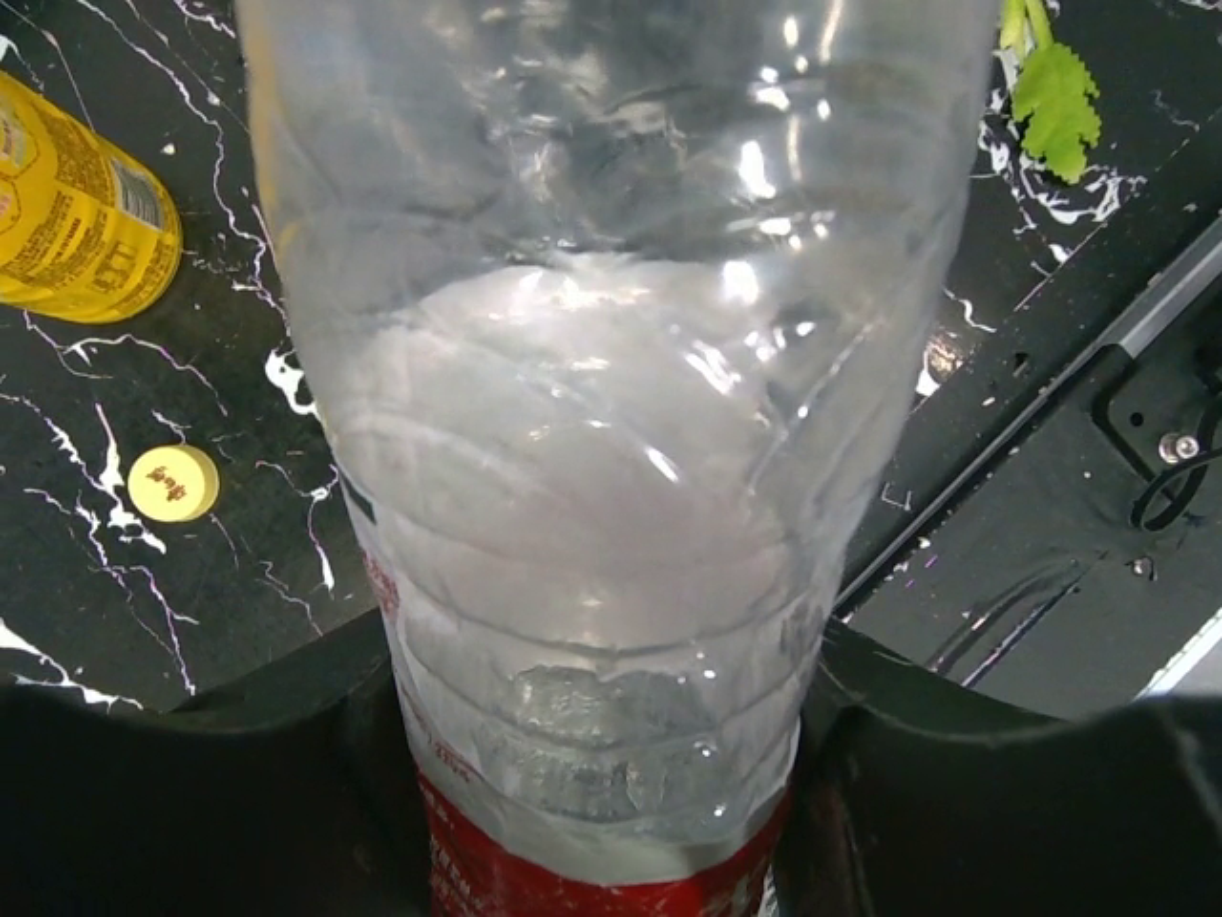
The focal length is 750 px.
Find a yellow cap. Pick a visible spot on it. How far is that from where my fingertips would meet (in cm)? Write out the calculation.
Where the fingertips would meet: at (604, 562), depth ≈ 14.9 cm
Yellow cap: at (172, 482), depth ≈ 28.8 cm
Ahead = object depth - fingertip depth = 28.8 - 14.9 = 13.9 cm
Right of the fingertips ≈ -17.0 cm
Down from the fingertips ≈ -1.3 cm
Distance = √(ahead² + right² + down²) = √(13.9² + (-17.0)² + (-1.3)²) = 22.0 cm
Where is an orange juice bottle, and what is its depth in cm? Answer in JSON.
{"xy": [90, 230], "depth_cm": 24.0}
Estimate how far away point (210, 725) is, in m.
0.060
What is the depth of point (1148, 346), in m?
0.324
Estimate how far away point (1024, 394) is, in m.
0.341
